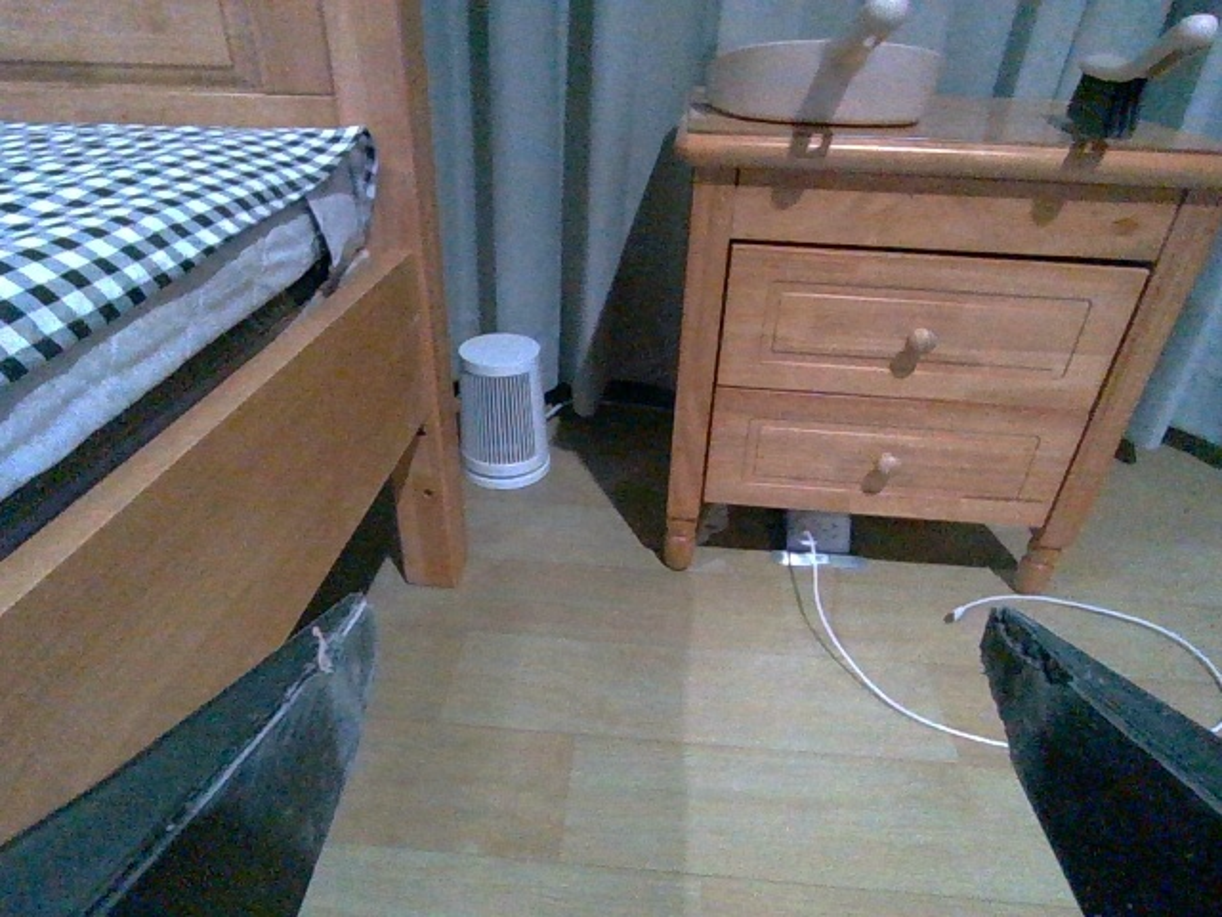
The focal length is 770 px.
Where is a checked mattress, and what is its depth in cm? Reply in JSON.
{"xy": [134, 211], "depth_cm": 37.9}
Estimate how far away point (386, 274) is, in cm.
59.2
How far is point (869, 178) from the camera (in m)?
0.67
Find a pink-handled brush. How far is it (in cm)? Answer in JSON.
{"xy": [1133, 81], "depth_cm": 63.4}
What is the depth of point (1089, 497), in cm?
80.6
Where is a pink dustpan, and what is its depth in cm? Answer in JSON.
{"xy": [827, 81], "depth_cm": 64.2}
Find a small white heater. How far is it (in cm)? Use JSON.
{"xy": [503, 409], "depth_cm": 97.8}
